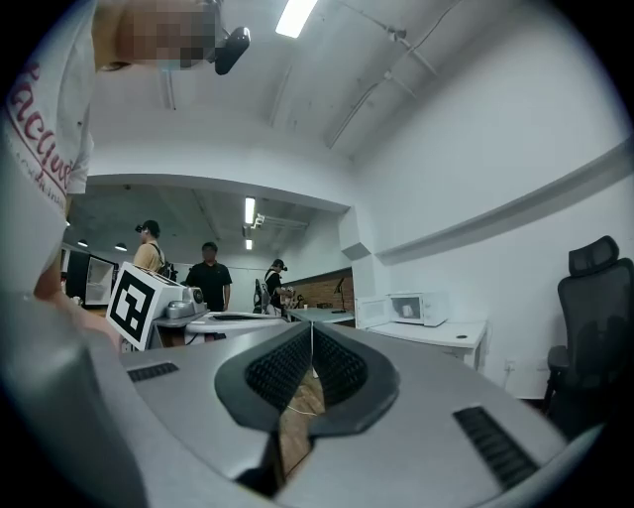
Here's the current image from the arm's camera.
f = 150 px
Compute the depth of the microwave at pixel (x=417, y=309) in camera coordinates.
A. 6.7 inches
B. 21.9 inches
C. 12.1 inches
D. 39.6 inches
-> D
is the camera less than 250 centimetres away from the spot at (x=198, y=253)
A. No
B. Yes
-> A
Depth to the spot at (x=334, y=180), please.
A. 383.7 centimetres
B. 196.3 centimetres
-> B
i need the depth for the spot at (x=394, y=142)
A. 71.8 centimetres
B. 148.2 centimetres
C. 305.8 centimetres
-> B
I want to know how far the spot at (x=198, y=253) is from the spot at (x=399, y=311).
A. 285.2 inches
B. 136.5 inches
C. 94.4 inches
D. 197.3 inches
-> A
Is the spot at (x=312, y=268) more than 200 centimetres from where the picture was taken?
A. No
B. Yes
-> B
